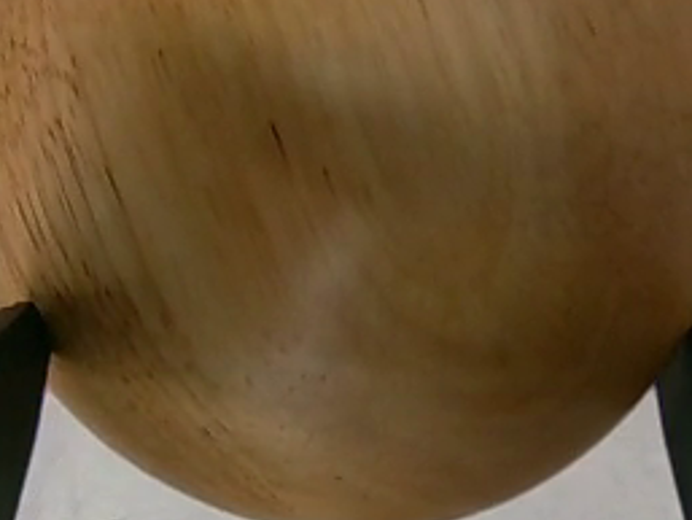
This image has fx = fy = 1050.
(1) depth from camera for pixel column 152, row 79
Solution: 128 mm.
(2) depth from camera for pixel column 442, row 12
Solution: 122 mm.
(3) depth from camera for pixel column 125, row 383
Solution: 141 mm.
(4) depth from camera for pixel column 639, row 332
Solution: 136 mm.
